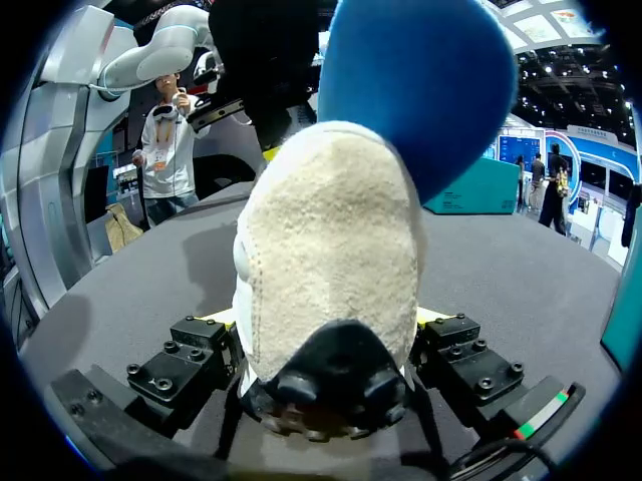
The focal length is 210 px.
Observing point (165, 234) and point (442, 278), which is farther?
point (165, 234)

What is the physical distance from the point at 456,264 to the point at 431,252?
1.60 inches

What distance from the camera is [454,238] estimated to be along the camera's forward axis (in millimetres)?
289

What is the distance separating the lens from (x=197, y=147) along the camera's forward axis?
2247mm

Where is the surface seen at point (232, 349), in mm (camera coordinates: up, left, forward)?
(-52, 41, 76)

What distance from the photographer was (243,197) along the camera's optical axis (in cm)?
58.6

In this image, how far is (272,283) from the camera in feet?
0.172

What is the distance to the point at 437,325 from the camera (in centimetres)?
7.4

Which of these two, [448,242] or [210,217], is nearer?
[448,242]

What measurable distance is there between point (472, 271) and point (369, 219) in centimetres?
22.3

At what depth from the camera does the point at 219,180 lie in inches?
93.26

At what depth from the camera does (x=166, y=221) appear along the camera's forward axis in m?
0.386

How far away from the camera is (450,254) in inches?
9.56

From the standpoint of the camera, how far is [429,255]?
0.800ft

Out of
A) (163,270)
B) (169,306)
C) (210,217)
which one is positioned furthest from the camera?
(210,217)

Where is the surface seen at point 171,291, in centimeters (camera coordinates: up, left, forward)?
(-6.1, 15.7, 16.8)

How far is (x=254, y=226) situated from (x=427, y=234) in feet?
1.011

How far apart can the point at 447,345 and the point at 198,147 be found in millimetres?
2987

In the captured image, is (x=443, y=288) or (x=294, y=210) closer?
(x=294, y=210)

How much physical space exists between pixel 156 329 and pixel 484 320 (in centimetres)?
26.7

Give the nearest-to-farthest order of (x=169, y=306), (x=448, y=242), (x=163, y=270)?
(x=169, y=306) < (x=163, y=270) < (x=448, y=242)

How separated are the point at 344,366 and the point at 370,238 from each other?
3.4 centimetres

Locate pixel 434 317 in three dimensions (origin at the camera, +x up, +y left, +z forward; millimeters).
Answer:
(-41, -52, 85)
